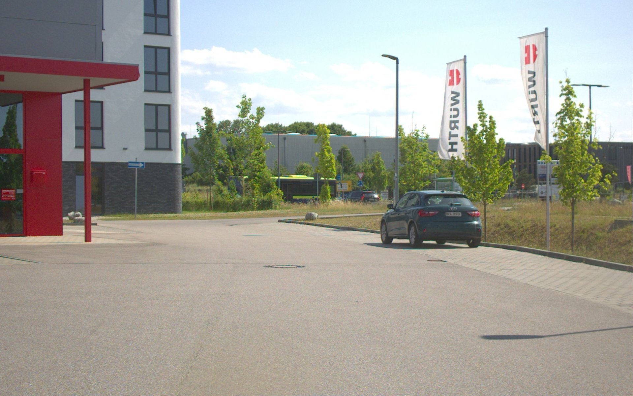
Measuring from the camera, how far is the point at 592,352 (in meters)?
10.3

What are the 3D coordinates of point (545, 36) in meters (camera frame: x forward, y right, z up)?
(37.93, 7.75, 5.25)

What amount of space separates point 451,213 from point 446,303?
12993mm

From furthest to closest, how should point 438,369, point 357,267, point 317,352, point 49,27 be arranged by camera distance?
1. point 49,27
2. point 357,267
3. point 317,352
4. point 438,369

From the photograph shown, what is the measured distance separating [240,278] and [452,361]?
8.75 meters

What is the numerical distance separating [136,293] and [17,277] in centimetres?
328

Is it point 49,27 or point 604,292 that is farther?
point 49,27

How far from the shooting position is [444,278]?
60.2 ft

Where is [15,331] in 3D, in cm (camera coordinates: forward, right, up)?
(1161, -307, -140)

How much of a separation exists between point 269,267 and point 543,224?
25.1 metres

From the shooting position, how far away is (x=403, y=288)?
1640 centimetres

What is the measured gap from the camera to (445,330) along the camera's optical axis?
11792 millimetres

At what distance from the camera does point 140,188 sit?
61754mm

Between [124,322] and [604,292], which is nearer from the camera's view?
[124,322]

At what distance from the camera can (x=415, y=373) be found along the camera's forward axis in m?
9.08

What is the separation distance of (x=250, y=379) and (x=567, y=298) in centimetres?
742

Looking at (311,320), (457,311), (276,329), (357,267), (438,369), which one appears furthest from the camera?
(357,267)

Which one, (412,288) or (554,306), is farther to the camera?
(412,288)

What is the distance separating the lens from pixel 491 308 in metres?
13.8

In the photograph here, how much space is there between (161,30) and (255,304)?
166 ft

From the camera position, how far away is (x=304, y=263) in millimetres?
21299

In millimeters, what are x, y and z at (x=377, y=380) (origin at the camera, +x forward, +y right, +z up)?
(8759, 492, -1439)

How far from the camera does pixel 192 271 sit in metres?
19.4
